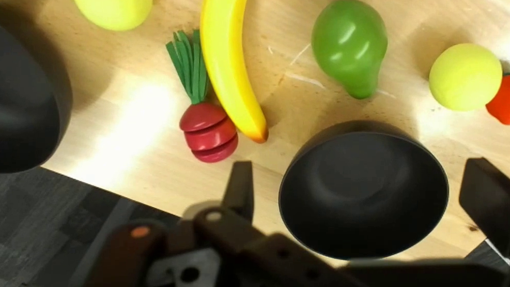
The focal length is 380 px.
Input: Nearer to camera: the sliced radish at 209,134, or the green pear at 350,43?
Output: the green pear
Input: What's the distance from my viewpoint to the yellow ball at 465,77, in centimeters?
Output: 32.2 cm
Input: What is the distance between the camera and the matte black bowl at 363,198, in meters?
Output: 0.443 m
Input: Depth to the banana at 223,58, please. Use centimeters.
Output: 32.9 cm
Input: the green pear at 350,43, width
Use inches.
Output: 2.4 in
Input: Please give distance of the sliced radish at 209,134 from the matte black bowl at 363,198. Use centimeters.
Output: 19.1 cm
